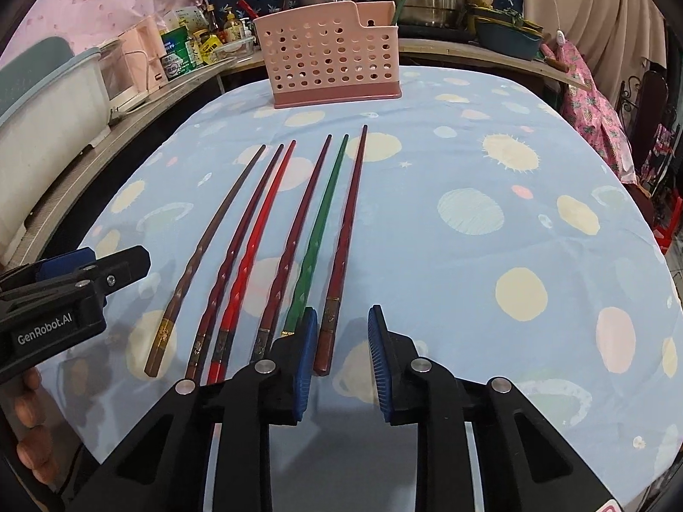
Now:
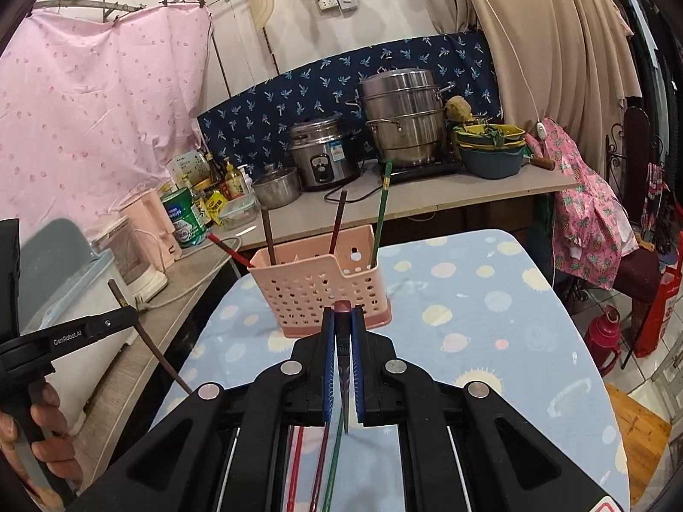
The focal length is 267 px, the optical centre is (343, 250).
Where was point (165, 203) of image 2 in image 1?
[160, 33]
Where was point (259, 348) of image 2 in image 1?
[242, 119]
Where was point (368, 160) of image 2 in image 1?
hidden
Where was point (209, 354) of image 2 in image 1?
[181, 138]
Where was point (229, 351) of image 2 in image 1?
[206, 129]
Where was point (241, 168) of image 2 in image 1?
[242, 20]
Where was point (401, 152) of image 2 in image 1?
[416, 10]
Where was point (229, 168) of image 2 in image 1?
[230, 16]
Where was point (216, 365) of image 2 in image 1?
[187, 143]
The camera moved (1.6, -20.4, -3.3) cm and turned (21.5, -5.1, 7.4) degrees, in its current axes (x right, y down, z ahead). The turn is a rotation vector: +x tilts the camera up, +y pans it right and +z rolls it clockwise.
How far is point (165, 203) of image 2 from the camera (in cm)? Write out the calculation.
Match in image 1: (160, 33)
Lens distortion: too large to triangulate
Estimated depth ≈ 76.4 cm
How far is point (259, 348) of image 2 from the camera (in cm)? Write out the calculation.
Match in image 1: (242, 119)
Lens distortion: too large to triangulate
Estimated depth ≈ 42.2 cm
